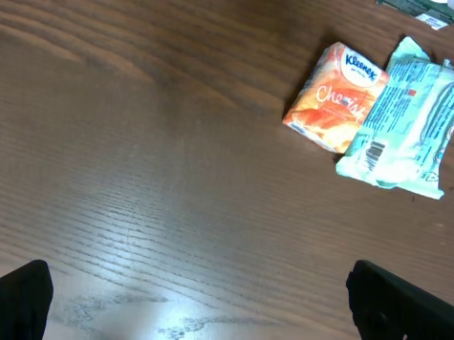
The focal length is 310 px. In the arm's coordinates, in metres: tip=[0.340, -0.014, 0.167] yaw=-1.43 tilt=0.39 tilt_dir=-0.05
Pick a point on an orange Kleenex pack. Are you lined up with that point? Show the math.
Orange Kleenex pack: at (344, 86)
Where the gripper would land: (178, 193)
Offset right in the picture ≈ 0.127 m
Offset up in the picture ≈ 0.089 m
Picture right, in the arm's axes = (cos(yaw), sin(yaw)) = (cos(-1.43), sin(-1.43)) = (0.140, -0.990)
Picture up, in the arm's axes = (-sin(yaw), cos(yaw)) = (0.990, 0.140)
Move = offset right × picture right + offset up × picture up = 0.127 × (0.140, -0.990) + 0.089 × (0.990, 0.140) = (0.106, -0.113) m
Goal = tip + move = (0.340, -0.014) + (0.106, -0.113) = (0.446, -0.127) m
Length of the move = √(0.106² + (-0.113)²) = 0.155 m
Lined up (within 0.02 m)? 0.155 ≥ 0.02, so no
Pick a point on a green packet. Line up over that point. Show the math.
Green packet: at (393, 157)
Where the gripper would land: (178, 193)
Offset right in the picture ≈ 0.172 m
Offset up in the picture ≈ 0.035 m
Picture right, in the arm's axes = (cos(yaw), sin(yaw)) = (cos(-1.43), sin(-1.43)) = (0.140, -0.990)
Picture up, in the arm's axes = (-sin(yaw), cos(yaw)) = (0.990, 0.140)
Move = offset right × picture right + offset up × picture up = 0.172 × (0.140, -0.990) + 0.035 × (0.990, 0.140) = (0.059, -0.165) m
Goal = tip + move = (0.340, -0.014) + (0.059, -0.165) = (0.399, -0.179) m
Length of the move = √(0.059² + (-0.165)²) = 0.175 m
Lined up before the move (within 0.02 m)? 0.175 ≥ 0.02, so no
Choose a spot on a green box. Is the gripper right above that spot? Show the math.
Green box: at (438, 10)
Where the gripper would land: (178, 193)
Offset right in the picture ≈ 0.208 m
Offset up in the picture ≈ 0.153 m
Picture right, in the arm's axes = (cos(yaw), sin(yaw)) = (cos(-1.43), sin(-1.43)) = (0.140, -0.990)
Picture up, in the arm's axes = (-sin(yaw), cos(yaw)) = (0.990, 0.140)
Move = offset right × picture right + offset up × picture up = 0.208 × (0.140, -0.990) + 0.153 × (0.990, 0.140) = (0.181, -0.184) m
Goal = tip + move = (0.340, -0.014) + (0.181, -0.184) = (0.521, -0.198) m
Length of the move = √(0.181² + (-0.184)²) = 0.258 m
Lined up (within 0.02 m)? 0.258 ≥ 0.02, so no
